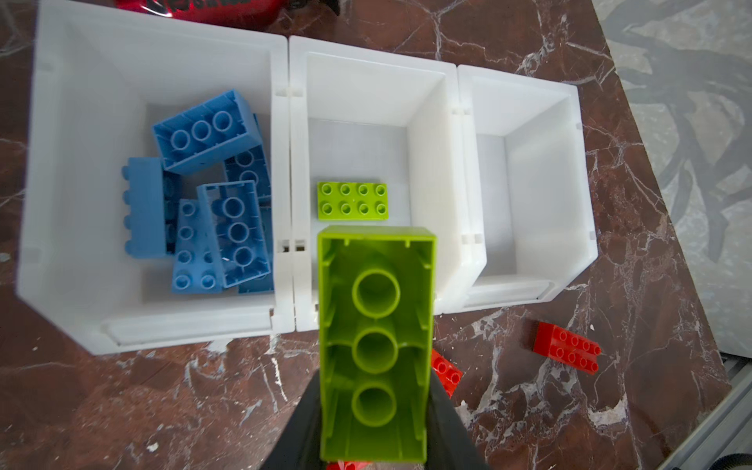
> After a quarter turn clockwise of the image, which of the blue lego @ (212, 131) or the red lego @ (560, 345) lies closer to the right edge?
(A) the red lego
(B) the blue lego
B
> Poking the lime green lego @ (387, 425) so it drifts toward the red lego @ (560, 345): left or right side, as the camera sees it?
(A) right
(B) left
B
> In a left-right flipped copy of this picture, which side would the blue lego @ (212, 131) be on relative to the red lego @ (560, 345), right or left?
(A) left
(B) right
B
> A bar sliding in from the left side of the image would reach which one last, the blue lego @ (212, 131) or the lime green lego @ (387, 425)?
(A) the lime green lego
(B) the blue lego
A
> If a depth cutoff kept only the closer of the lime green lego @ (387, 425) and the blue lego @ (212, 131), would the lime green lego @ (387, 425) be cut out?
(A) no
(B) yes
A
